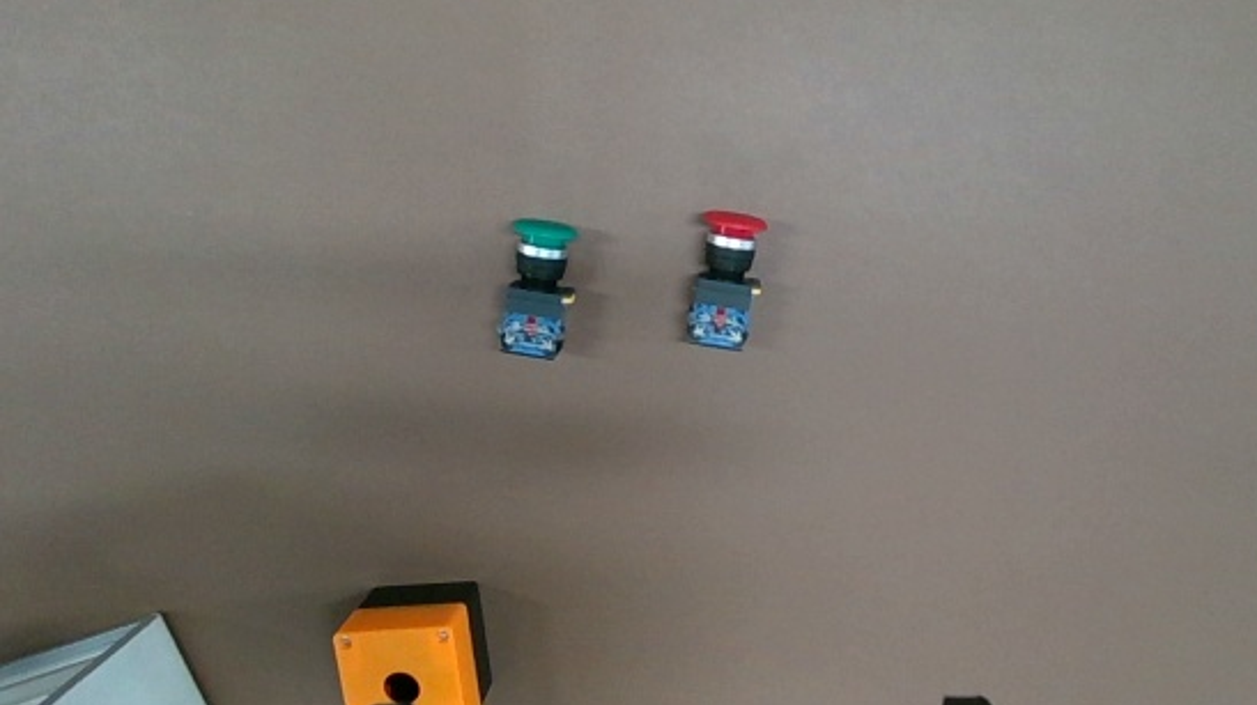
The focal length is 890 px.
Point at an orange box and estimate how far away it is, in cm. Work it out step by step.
Position in the image: (405, 651)
Edge pixels: (338, 672), (485, 659)
Size in the image = √((485 − 338)² + (672 − 659)²) = 148 px
Real size ≈ 8.6 cm
Distance from the camera = focal length × real size ÷ size in the image = 890 × 8.6 ÷ 148 = 51.7 cm
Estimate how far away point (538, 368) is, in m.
0.555
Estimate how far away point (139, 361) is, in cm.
54.6
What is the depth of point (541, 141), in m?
0.523
